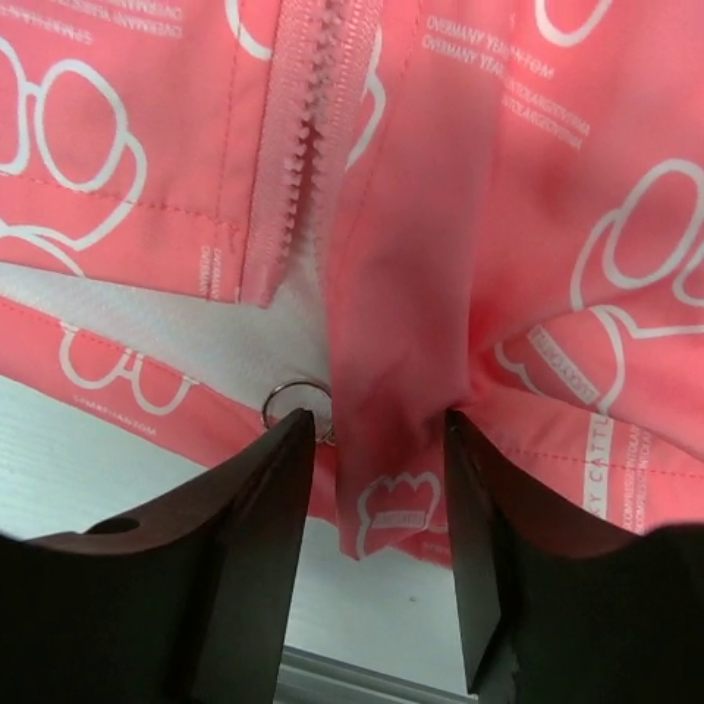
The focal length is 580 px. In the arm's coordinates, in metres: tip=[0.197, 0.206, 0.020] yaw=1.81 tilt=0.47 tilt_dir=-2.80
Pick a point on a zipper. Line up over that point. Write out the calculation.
Zipper: at (324, 37)
Spot straight below the gripper: (378, 424)
Offset right in the picture ≈ -0.009 m
Offset up in the picture ≈ 0.088 m
Picture right, in the arm's axes = (cos(yaw), sin(yaw)) = (cos(1.81), sin(1.81)) = (-0.237, 0.972)
Picture up, in the arm's axes = (-sin(yaw), cos(yaw)) = (-0.972, -0.237)
Move = offset right * picture right + offset up * picture up = -0.009 * (-0.237, 0.972) + 0.088 * (-0.972, -0.237) = (-0.083, -0.030) m
Target = tip + move = (0.197, 0.206) + (-0.083, -0.030) = (0.114, 0.176) m
Distance to move = sqrt((-0.083)^2 + (-0.030)^2) = 0.088 m
Lined up before moving (within 0.02 m)? 0.088 >= 0.02, so no
